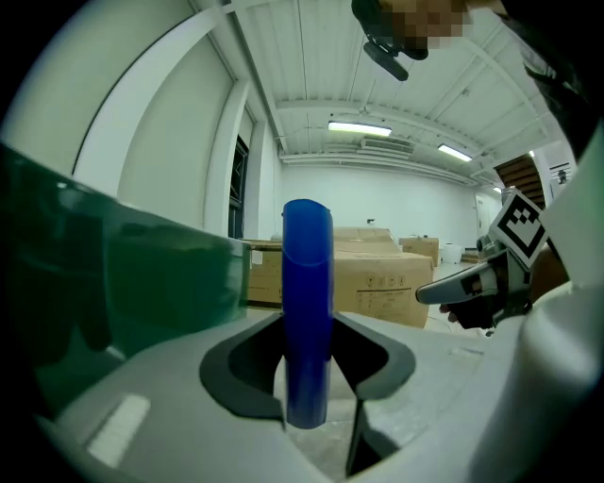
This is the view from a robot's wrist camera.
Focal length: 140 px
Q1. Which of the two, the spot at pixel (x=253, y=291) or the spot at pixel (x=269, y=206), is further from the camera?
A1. The spot at pixel (x=269, y=206)

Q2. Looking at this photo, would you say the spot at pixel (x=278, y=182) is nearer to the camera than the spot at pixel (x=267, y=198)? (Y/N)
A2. N

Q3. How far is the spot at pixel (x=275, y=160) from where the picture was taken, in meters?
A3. Roughly 2.55m

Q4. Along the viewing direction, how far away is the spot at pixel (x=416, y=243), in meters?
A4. Roughly 2.46m

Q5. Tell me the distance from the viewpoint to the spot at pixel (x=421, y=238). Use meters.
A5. Roughly 2.38m

